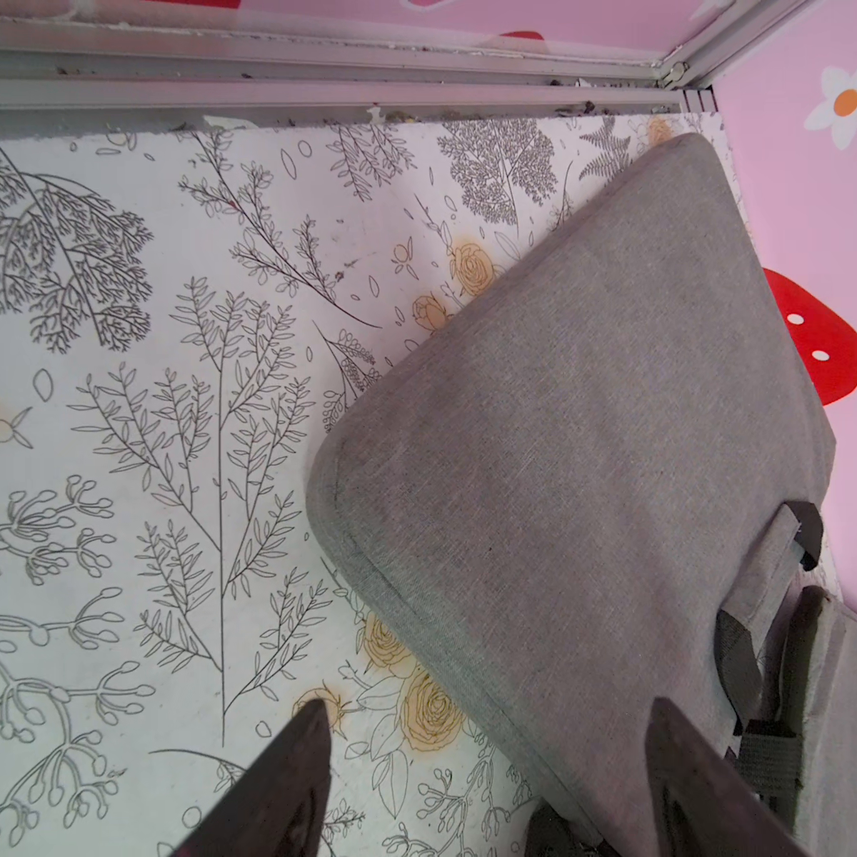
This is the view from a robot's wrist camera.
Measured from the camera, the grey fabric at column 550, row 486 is 22.4 cm away.
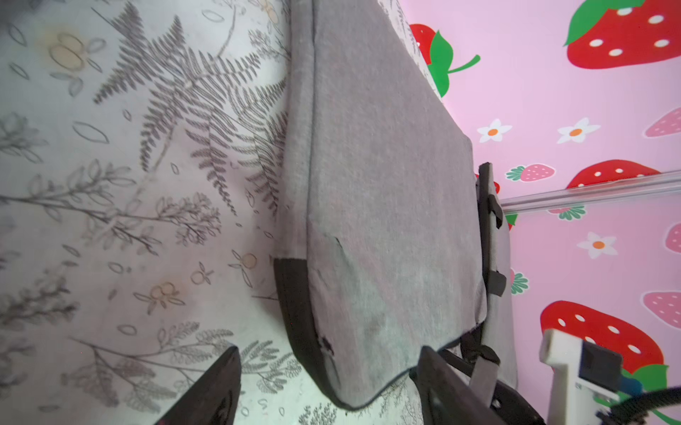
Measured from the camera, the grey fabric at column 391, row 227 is 18.2 cm away.
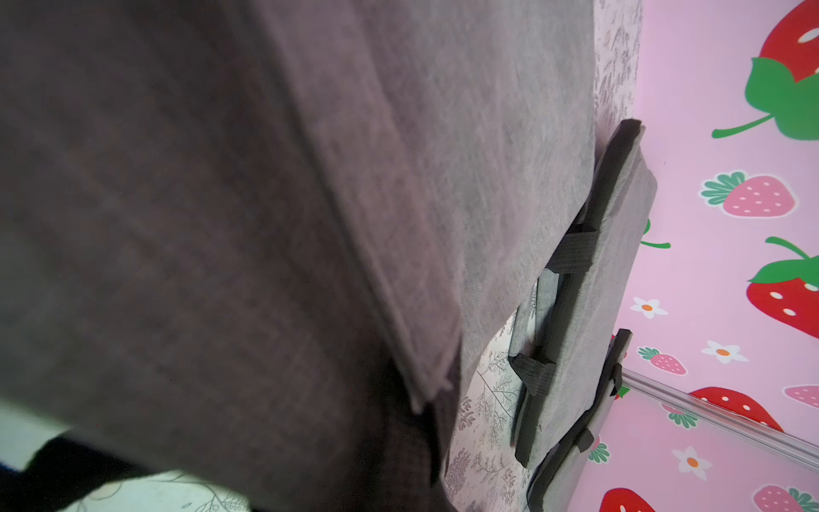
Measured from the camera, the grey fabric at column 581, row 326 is 32.2 cm away.
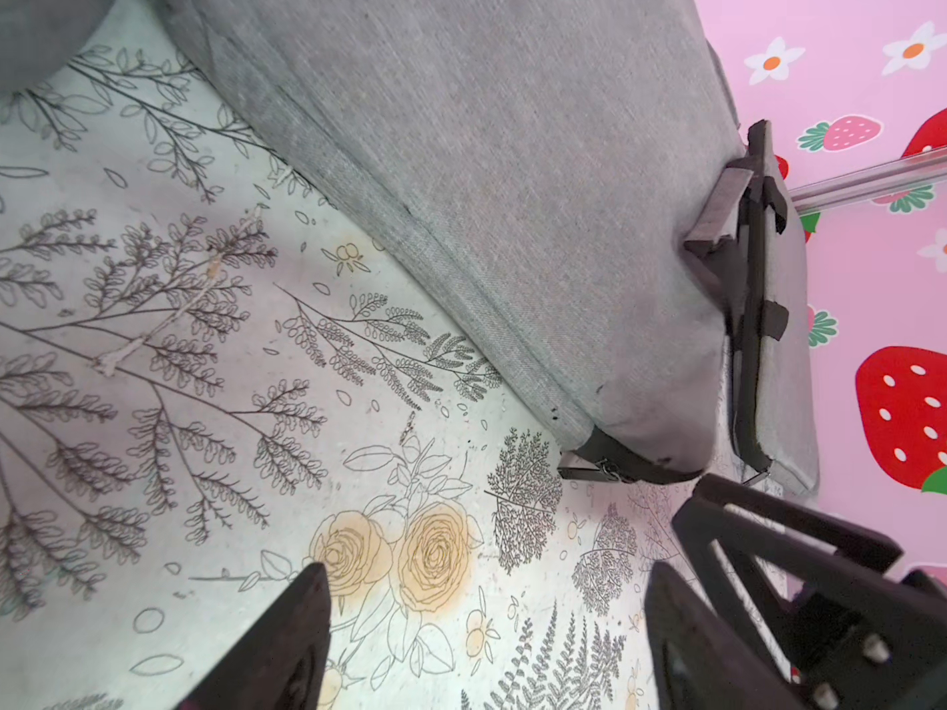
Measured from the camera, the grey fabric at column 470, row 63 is 17.2 cm away.
